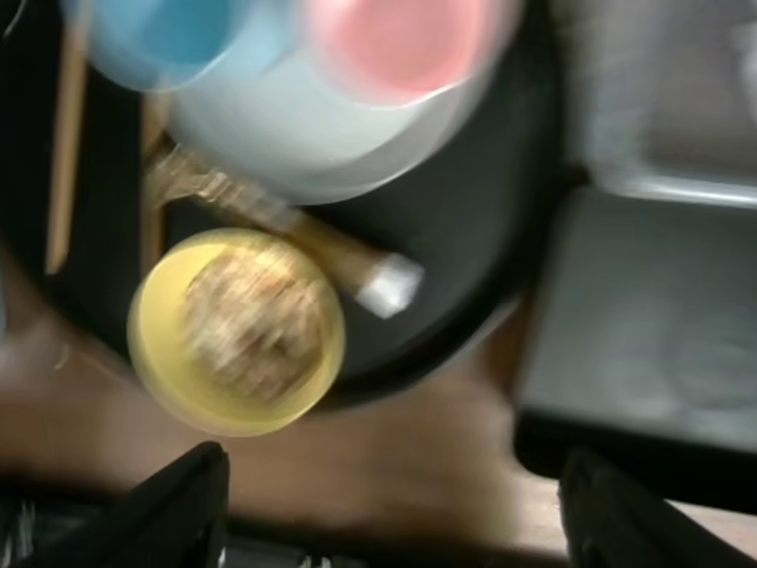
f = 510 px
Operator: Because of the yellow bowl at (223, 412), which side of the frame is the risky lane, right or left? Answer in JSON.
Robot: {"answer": "left"}
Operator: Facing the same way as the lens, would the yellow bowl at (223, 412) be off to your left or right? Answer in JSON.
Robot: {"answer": "left"}
